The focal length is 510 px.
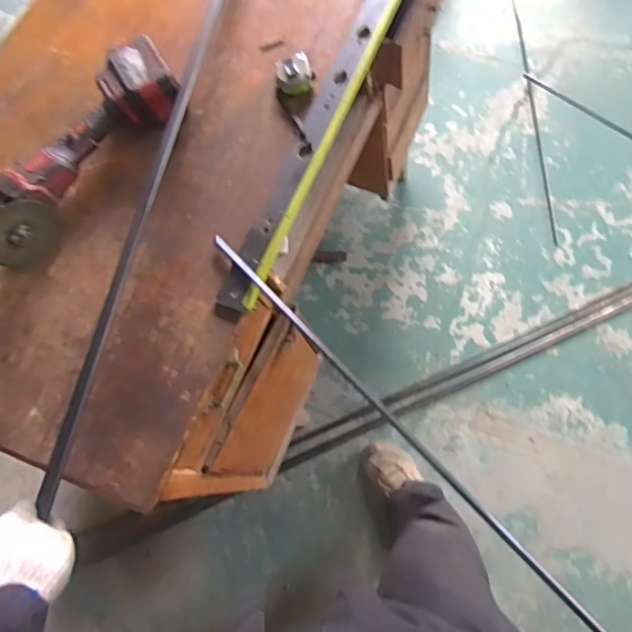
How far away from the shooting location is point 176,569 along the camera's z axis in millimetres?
1408

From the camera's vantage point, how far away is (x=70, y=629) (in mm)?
1415

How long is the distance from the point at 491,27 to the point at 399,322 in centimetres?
117.9

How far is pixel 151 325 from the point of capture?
0.768m

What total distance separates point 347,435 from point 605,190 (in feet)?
3.605

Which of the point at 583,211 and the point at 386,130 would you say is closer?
the point at 386,130

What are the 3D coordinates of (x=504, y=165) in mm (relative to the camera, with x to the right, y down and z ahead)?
(624, -495, 1572)

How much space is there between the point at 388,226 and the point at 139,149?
34.77 inches

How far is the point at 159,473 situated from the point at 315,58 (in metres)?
0.685

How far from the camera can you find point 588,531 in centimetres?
123.0

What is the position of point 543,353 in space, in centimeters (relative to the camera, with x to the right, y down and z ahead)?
(65.0, 10.4, 137.3)

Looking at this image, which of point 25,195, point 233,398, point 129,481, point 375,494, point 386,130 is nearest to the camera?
point 129,481

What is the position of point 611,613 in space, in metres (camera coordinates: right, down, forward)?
(0.712, 0.709, 1.176)

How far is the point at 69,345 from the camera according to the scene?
77.4 cm

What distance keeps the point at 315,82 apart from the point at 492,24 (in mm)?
1308

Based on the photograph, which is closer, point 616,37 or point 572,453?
point 572,453

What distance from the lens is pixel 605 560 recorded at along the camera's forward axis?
3.957ft

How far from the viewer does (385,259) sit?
1.541m

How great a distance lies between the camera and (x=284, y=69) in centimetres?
82.3

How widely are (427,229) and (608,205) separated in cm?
57.9

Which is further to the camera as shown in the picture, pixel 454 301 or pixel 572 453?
pixel 454 301

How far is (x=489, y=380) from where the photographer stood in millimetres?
1389

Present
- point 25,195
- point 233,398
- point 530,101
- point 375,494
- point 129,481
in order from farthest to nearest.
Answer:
point 530,101 > point 375,494 > point 233,398 > point 25,195 > point 129,481
